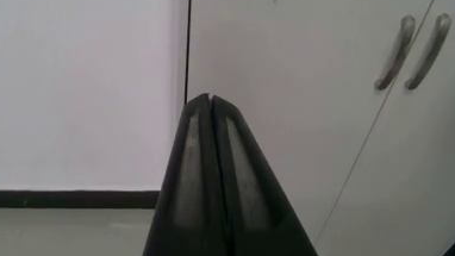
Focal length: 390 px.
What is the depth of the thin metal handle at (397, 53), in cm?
35.1
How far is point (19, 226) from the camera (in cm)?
78.9
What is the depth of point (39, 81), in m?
0.626
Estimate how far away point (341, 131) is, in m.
0.413
